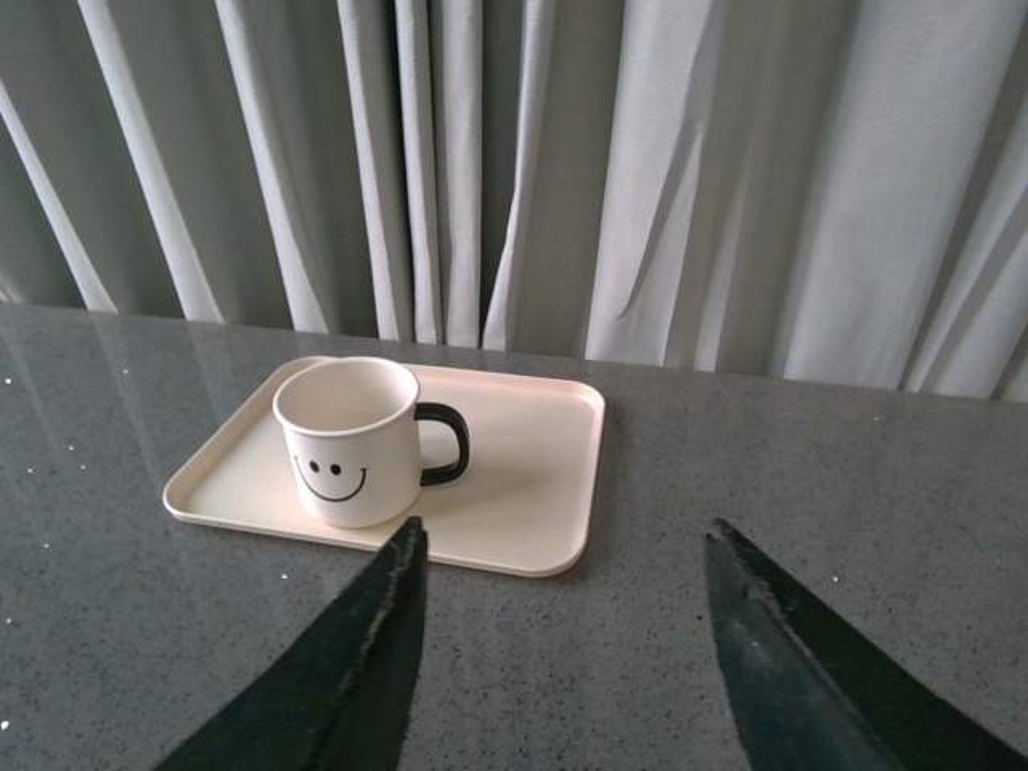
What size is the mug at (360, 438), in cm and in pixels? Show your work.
Actual size ~ 11.0 cm
Edges: (290, 462), (453, 408)
Apparent size = sqrt((453 - 290)**2 + (462 - 408)**2) = 172 px
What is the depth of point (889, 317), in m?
0.533
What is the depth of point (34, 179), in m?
0.643
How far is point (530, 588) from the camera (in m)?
0.396
